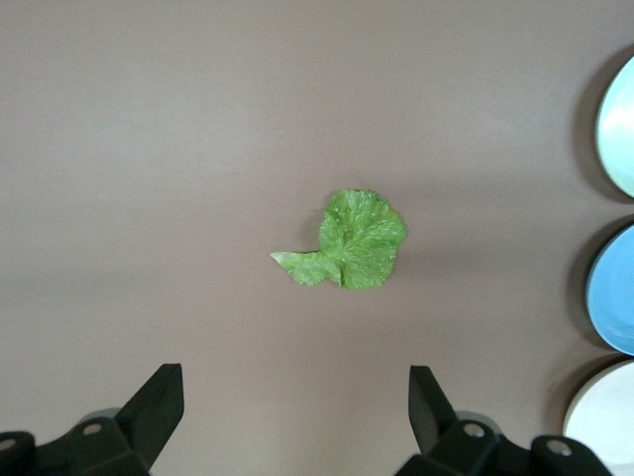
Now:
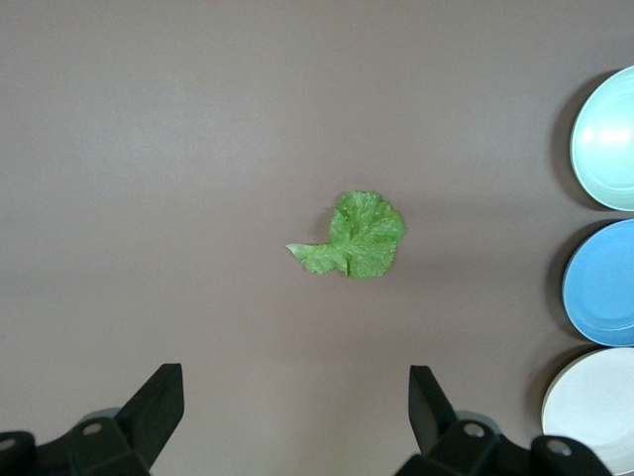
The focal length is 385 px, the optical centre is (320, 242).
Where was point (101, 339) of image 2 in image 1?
[66, 365]
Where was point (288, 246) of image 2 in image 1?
[273, 255]
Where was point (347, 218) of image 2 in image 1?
[339, 221]
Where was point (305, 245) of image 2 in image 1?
[292, 253]
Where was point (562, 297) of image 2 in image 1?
[585, 303]
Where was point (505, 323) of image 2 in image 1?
[521, 333]
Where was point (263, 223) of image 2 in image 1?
[242, 229]
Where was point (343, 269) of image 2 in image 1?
[336, 279]
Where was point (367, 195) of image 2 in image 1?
[361, 194]
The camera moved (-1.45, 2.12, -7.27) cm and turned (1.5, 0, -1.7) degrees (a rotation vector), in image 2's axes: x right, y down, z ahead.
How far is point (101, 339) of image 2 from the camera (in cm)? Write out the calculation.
Same point in image 1: (66, 365)
Lens distortion: small
With the camera's turn undone = (66, 365) rotated by (-1.5, 0, 1.7) degrees = (60, 369)
Parallax in x = 60 - 101 = -41 px
Pixels from centre = 60 - 320 = -260 px
Depth = (focal length * move right - pixels from centre * move ahead) / parallax = (385 * (-1.45) - (-260) * (-7.27)) / (-41) = (-558.25 - 1890.2) / (-41) = -2448.45 / (-41) = 59.7 cm
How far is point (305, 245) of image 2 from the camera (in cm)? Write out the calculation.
Same point in image 1: (292, 253)
Lens distortion: small
With the camera's turn undone = (292, 253) rotated by (-1.5, 0, 1.7) degrees = (292, 262)
Parallax in y = 262 - 245 = 17 px
Pixels from centre = 262 - 242 = 20 px
Depth = (focal length * move down - pixels from centre * move ahead) / parallax = (385 * 2.12 - 20 * (-7.27)) / 17 = (816.2 - (-145.4)) / 17 = 961.6 / 17 = 56.6 cm
